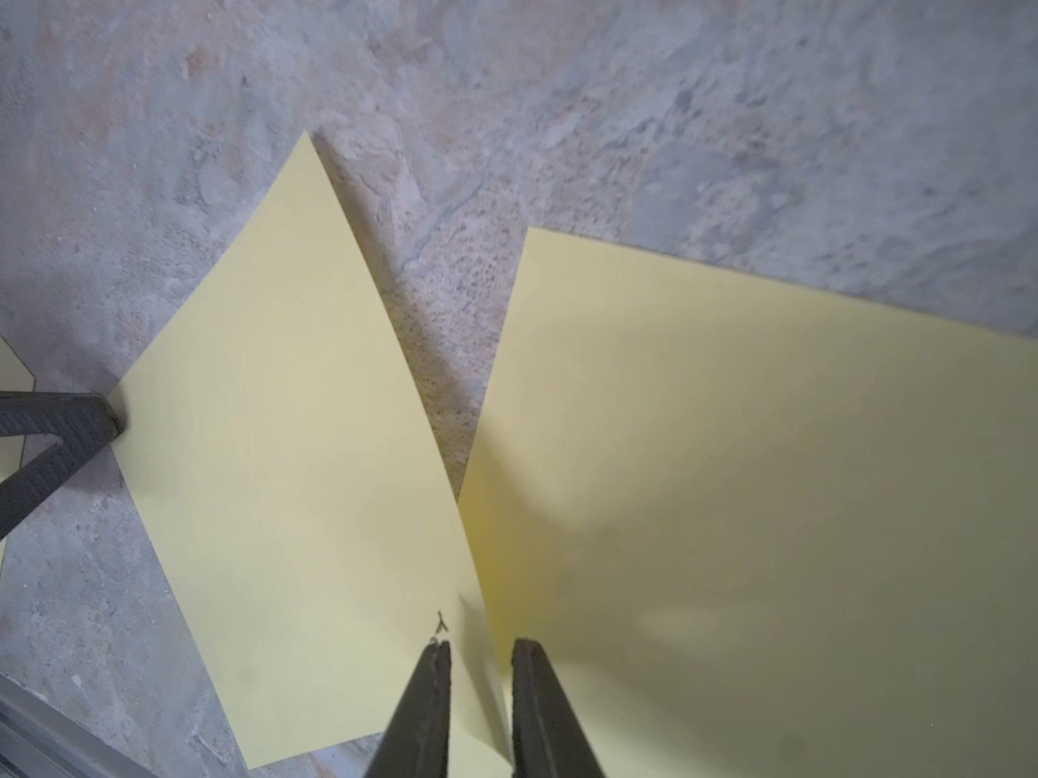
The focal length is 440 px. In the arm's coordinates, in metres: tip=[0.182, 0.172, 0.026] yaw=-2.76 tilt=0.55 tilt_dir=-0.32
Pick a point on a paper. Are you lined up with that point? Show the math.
Paper: at (280, 471)
Spot straight below the gripper: (513, 616)
Error right in the picture ≈ -0.079 m
Error up in the picture ≈ 0.027 m
Picture right, in the arm's axes = (cos(yaw), sin(yaw)) = (cos(-2.76), sin(-2.76)) = (-0.928, -0.372)
Picture up, in the arm's axes = (-sin(yaw), cos(yaw)) = (0.372, -0.928)
Move = error right × picture right + error up × picture up = -0.079 × (-0.928, -0.372) + 0.027 × (0.372, -0.928) = (0.083, 0.004) m
Target = tip + move = (0.182, 0.172) + (0.083, 0.004) = (0.265, 0.176) m
Distance to move = √(0.083² + 0.004²) = 0.083 m
Lined up (within 0.02 m)? 0.083 ≥ 0.02, so no
